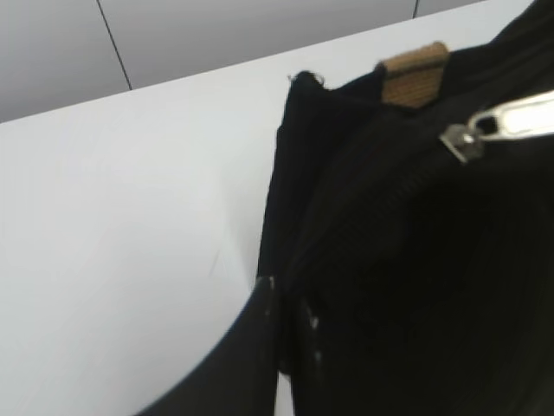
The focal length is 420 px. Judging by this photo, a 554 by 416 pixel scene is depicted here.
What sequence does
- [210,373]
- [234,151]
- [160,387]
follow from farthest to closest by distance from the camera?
[234,151] > [160,387] > [210,373]

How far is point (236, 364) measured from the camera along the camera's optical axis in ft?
0.249

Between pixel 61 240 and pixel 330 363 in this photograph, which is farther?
pixel 61 240

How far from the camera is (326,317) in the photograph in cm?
9.4

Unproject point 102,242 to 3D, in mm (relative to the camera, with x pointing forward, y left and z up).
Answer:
(325, 135, -35)

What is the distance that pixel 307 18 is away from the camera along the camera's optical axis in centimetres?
49.2

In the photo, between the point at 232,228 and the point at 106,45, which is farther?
the point at 106,45

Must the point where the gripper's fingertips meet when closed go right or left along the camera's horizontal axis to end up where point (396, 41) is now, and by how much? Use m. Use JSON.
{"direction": "right", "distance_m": 0.123}

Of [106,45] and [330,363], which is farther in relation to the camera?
[106,45]

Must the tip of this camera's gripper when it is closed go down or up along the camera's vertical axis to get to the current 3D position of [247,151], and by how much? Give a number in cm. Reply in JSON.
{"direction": "up", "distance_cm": 7.3}

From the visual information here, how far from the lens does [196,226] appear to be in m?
0.336

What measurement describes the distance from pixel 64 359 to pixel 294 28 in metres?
0.405

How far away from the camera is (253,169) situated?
37.1 centimetres

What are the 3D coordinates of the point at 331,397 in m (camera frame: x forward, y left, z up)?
(0.066, -0.008, -0.031)

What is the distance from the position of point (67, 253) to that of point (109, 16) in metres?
0.252

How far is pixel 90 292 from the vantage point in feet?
0.977

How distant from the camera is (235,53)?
501mm

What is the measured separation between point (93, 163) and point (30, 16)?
161 millimetres

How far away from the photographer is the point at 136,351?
270 mm

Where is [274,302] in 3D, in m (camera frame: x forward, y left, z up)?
(0.100, 0.001, -0.025)

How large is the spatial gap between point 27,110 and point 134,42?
14.7cm

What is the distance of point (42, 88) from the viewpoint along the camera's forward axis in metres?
0.471

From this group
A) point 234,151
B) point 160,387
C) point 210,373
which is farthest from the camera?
point 234,151

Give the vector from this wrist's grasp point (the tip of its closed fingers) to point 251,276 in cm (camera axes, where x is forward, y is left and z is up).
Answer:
(18.8, 2.2, -2.6)

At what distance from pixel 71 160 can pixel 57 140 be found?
3.4 cm

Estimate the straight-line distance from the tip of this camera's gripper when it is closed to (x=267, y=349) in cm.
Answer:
3.9

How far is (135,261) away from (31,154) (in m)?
0.166
